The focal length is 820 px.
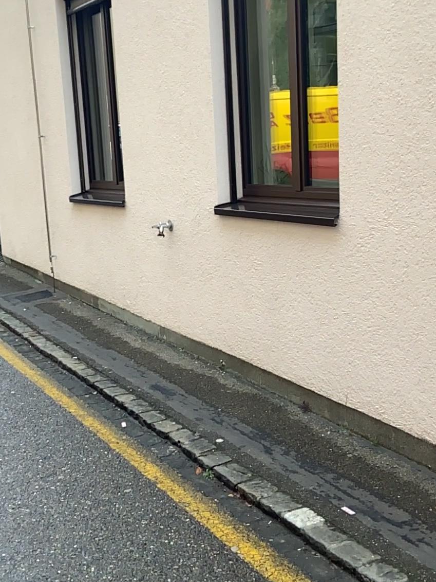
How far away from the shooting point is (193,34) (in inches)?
186

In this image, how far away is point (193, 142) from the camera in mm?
4918

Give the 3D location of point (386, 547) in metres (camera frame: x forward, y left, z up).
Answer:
(3.02, -0.61, -0.94)

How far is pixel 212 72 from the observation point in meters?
4.70

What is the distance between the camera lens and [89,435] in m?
4.23

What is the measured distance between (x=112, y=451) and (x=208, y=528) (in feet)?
3.05

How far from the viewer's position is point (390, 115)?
11.5 ft

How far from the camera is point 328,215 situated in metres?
4.09

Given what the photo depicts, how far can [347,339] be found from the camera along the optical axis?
400cm

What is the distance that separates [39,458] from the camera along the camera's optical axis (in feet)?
12.9

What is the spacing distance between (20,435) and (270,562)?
1.74 m

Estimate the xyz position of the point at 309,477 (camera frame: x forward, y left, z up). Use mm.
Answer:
(3619, -400, -821)

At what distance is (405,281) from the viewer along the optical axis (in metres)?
3.57

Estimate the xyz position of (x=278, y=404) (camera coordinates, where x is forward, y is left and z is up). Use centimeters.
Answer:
(449, -33, -62)
